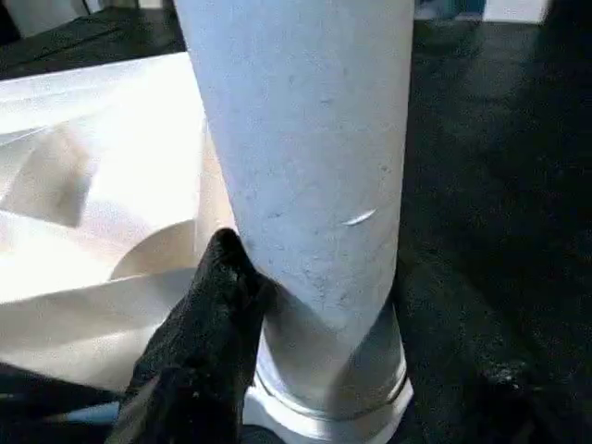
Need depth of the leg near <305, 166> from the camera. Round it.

roughly 7 cm

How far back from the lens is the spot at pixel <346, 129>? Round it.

roughly 7 cm

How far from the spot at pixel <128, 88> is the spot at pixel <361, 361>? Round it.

roughly 39 cm

